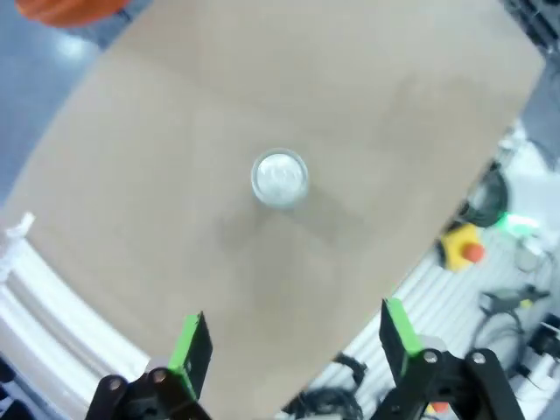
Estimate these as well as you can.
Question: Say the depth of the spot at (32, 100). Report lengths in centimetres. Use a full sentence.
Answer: The distance between the lens and the spot at (32, 100) is 125.6 cm.

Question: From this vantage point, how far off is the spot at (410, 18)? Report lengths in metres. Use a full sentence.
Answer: From the lens, the spot at (410, 18) is about 0.424 m away.

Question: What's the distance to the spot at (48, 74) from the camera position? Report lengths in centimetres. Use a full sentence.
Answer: The depth of the spot at (48, 74) is 124.6 cm.

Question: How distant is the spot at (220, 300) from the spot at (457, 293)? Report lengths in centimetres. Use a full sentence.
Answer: The real-world distance between the spot at (457, 293) and the spot at (220, 300) is approximately 51.3 cm.

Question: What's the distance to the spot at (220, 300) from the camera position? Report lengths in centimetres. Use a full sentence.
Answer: The z-distance from the camera to the spot at (220, 300) is 44.6 cm.

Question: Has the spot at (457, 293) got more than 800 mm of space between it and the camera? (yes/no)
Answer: No

